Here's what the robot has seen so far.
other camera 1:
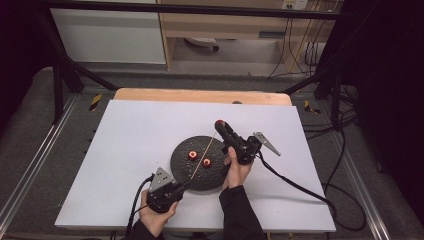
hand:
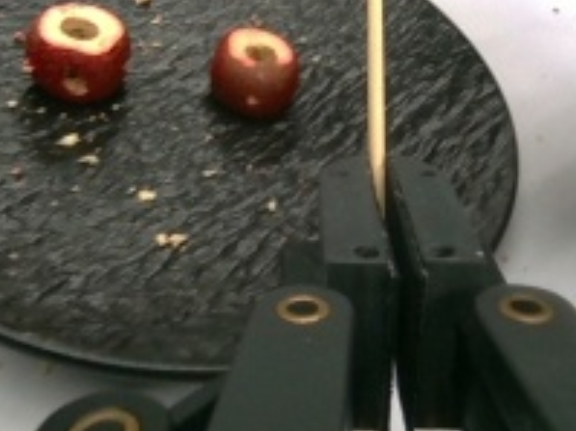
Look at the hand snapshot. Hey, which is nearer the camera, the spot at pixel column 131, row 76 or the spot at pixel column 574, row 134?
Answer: The spot at pixel column 131, row 76
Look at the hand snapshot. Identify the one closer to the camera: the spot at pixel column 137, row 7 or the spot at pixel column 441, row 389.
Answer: The spot at pixel column 441, row 389
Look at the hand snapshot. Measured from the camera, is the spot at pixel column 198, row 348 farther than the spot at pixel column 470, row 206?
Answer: No
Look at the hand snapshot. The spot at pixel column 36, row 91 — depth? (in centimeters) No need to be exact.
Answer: 19 cm
